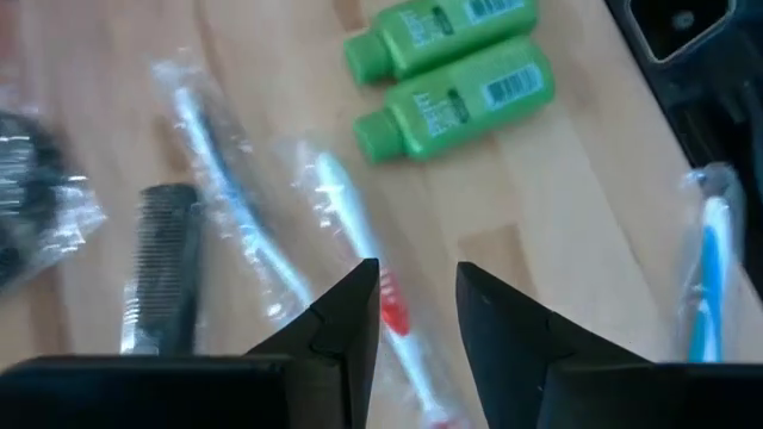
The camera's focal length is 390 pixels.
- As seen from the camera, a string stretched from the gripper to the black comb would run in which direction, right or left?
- left
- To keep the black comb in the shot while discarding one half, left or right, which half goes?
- right
